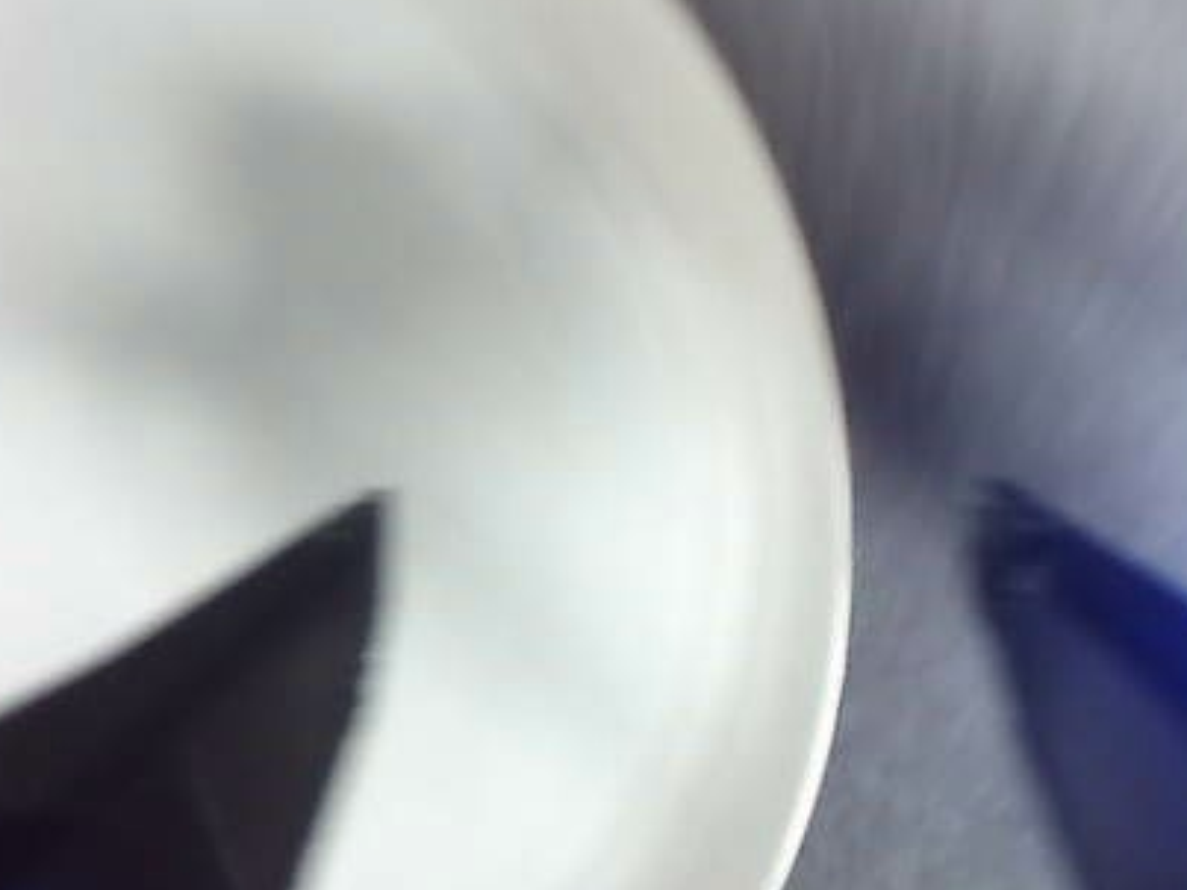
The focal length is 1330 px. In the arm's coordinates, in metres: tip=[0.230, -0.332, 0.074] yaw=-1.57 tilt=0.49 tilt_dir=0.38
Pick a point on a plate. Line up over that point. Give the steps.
Plate: pixel (228, 148)
Going straight down, the gripper lands at: (757, 494)
Gap right in the image ≈ -0.077 m
Gap up in the image ≈ 0.050 m
Image right, in the arm's axes = (cos(yaw), sin(yaw)) = (cos(-1.57), sin(-1.57)) = (0.001, -1.000)
Image up, in the arm's axes = (-sin(yaw), cos(yaw)) = (1.000, 0.001)
Move = gap right × image right + gap up × image up = -0.077 × (0.001, -1.000) + 0.050 × (1.000, 0.001) = (0.050, 0.077) m
New position = tip + move = (0.230, -0.332) + (0.050, 0.077) = (0.280, -0.255) m
Distance to move = √(0.050² + 0.077²) = 0.092 m
Already lined up (within 0.02 m)? 0.092 ≥ 0.02, so no
